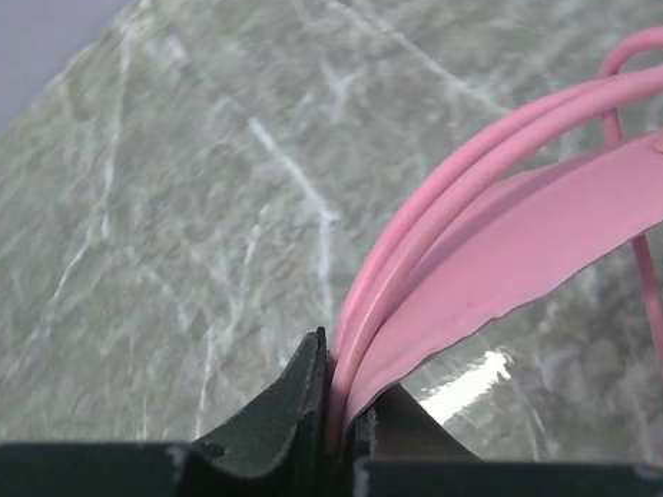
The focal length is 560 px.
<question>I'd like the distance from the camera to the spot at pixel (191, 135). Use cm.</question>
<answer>Around 42.0 centimeters</answer>
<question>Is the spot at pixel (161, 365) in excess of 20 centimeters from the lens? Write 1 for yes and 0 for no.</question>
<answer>1</answer>
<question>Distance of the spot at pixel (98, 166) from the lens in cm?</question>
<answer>Around 45.3 centimeters</answer>
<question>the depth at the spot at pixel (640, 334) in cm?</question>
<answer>Around 27.1 centimeters</answer>
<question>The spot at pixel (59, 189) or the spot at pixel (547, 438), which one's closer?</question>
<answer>The spot at pixel (547, 438)</answer>
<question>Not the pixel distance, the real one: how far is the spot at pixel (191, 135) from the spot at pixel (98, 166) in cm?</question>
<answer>Around 8.8 centimeters</answer>
